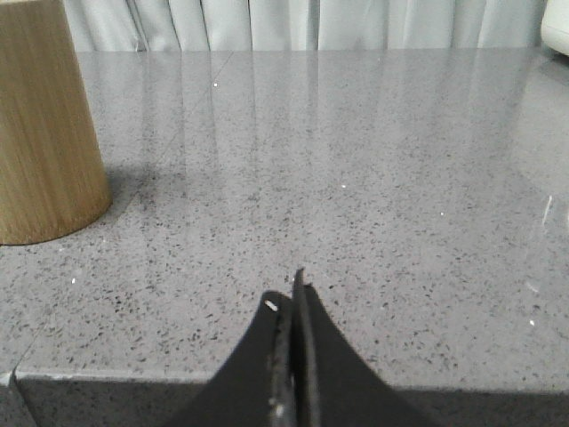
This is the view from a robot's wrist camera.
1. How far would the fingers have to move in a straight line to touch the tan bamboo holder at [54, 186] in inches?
7.6 inches.
